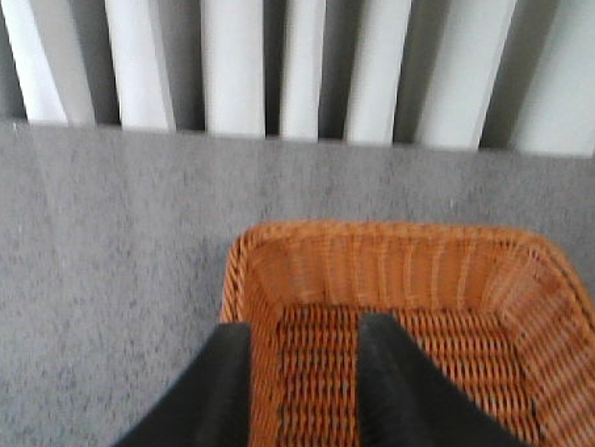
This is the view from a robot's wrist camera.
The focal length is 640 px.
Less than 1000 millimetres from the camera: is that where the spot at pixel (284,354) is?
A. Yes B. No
A
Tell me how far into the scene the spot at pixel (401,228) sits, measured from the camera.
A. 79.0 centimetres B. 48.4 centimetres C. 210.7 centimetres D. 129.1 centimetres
B
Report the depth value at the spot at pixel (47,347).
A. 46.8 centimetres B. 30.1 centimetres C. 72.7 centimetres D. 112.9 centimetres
A
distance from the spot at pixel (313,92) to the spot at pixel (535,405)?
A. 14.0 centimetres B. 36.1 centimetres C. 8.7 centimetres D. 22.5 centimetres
B
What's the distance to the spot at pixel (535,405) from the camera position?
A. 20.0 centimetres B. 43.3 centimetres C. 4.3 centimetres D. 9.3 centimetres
B
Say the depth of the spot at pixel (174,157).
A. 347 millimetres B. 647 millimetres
B
